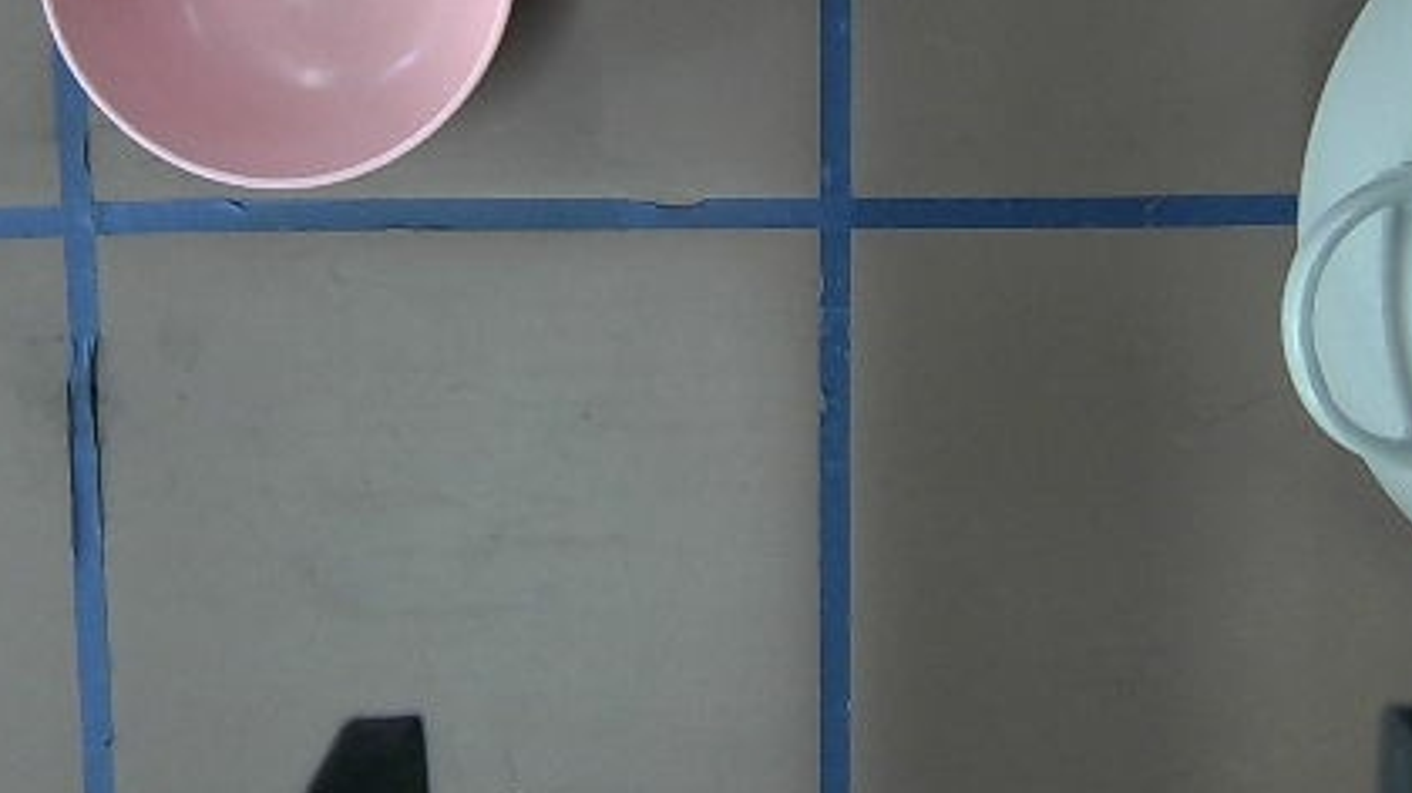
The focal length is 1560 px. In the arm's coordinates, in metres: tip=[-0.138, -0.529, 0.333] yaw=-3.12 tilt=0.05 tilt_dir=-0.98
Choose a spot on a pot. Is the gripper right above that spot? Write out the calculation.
Pot: pixel (1406, 156)
Where the gripper would land: (840, 304)
Offset right in the picture ≈ 0.139 m
Offset up in the picture ≈ 0.051 m
Picture right, in the arm's axes = (cos(yaw), sin(yaw)) = (cos(-3.12), sin(-3.12)) = (-1.000, -0.022)
Picture up, in the arm's axes = (-sin(yaw), cos(yaw)) = (0.022, -1.000)
Move = offset right × picture right + offset up × picture up = 0.139 × (-1.000, -0.022) + 0.051 × (0.022, -1.000) = (-0.138, -0.054) m
Target = tip + move = (-0.138, -0.529) + (-0.138, -0.054) = (-0.276, -0.583) m
Distance to move = √((-0.138)² + (-0.054)²) = 0.148 m
Lined up (within 0.02 m)? 0.148 ≥ 0.02, so no
